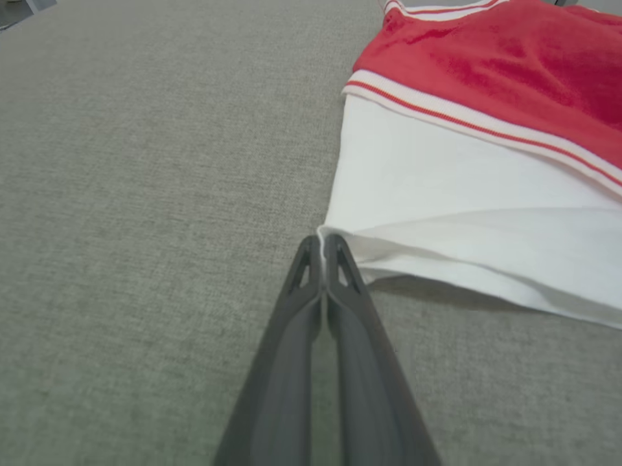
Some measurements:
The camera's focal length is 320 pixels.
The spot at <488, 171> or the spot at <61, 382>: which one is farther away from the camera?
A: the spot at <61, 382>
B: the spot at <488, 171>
B
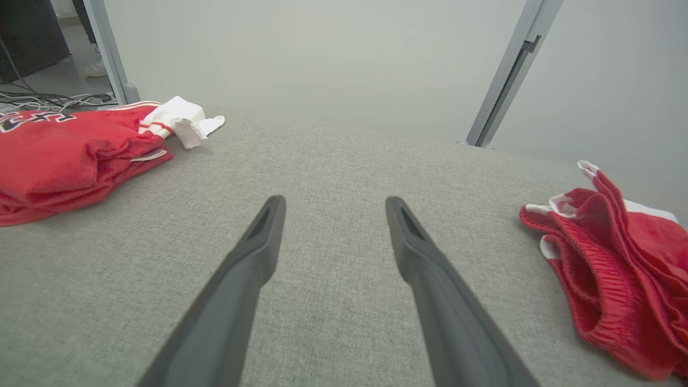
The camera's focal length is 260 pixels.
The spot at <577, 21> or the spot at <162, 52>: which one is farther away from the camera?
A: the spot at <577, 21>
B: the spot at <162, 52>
B
